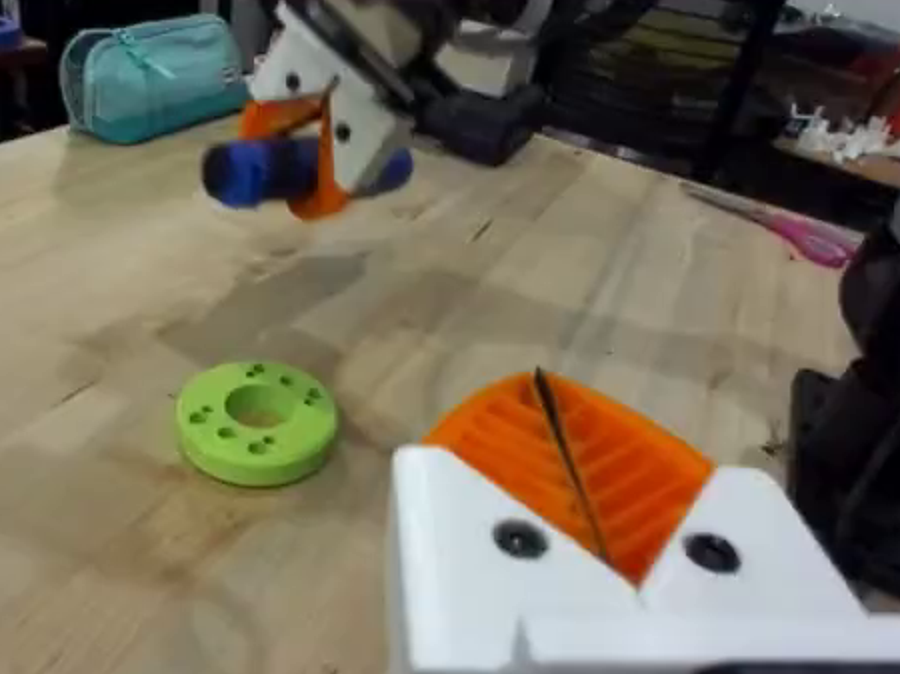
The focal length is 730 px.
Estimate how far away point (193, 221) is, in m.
0.620
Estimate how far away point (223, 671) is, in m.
0.300
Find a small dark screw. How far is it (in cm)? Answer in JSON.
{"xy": [519, 539], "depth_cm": 11.8}
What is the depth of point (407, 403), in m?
0.462
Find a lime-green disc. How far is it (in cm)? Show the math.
Location: (257, 421)
Edges: (179, 424), (337, 424)
Apparent size = 337 - 179 = 158 px
Physical size ≈ 8.5 cm
Distance = focal length * physical size / apparent size = 730 * 8.5 / 158 = 39.3 cm
